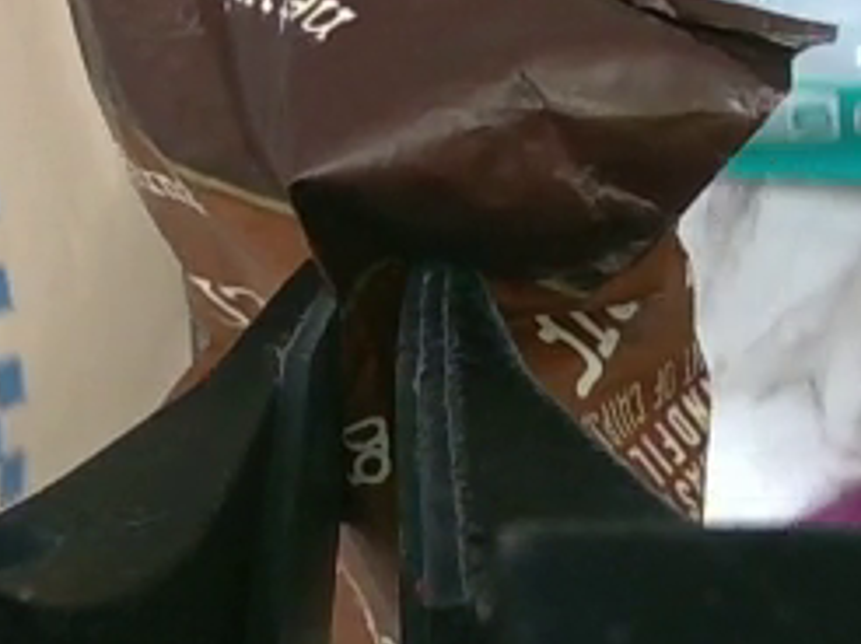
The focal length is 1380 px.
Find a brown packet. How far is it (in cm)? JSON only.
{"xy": [351, 75], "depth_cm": 13.5}
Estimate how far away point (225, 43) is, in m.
0.139
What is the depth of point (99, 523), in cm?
7.8
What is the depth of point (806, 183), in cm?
39.0
